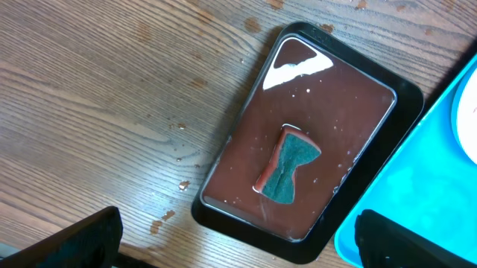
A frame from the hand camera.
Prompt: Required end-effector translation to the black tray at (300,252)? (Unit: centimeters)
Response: Shift 8.9 centimeters to the right, 23.7 centimeters down and 16.9 centimeters forward.

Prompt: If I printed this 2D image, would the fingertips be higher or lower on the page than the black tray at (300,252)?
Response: In the 2D image, the fingertips appear higher than the black tray at (300,252).

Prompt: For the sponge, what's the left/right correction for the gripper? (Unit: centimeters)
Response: Roughly 7.0 centimeters to the right for the sponge.

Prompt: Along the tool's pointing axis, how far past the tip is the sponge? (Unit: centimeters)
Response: Roughly 18.8 centimeters.

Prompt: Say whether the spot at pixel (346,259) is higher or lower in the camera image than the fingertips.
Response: In the camera image, the spot at pixel (346,259) appears lower than the fingertips.

